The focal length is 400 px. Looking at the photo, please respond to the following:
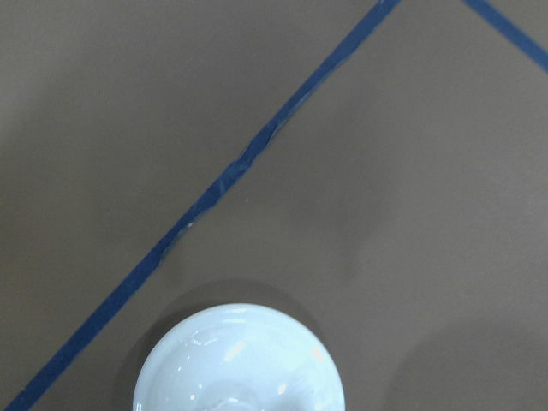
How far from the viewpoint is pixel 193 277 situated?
8.61 inches

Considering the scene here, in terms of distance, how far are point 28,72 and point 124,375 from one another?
17.8cm

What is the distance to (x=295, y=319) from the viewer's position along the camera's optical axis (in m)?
0.218

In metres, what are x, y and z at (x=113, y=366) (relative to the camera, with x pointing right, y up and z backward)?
(-0.087, -0.087, -0.215)

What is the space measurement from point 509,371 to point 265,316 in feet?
0.450

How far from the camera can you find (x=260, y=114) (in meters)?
0.224

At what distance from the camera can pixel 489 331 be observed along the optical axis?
0.219 meters

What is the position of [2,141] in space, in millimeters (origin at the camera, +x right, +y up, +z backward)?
(-152, 37, -222)

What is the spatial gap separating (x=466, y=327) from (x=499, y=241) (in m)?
0.051

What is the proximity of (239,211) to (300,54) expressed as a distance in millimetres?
96

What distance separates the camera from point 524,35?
23.0cm

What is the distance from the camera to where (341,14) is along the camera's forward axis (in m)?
0.228

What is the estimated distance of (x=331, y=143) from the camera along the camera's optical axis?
22.4cm

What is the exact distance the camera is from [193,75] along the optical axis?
22.5 cm

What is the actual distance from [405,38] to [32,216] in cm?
23.3

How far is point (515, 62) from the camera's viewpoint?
0.749 feet

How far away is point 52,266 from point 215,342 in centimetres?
9.9

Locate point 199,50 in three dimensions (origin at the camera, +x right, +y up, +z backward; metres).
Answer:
(-0.042, 0.089, -0.225)
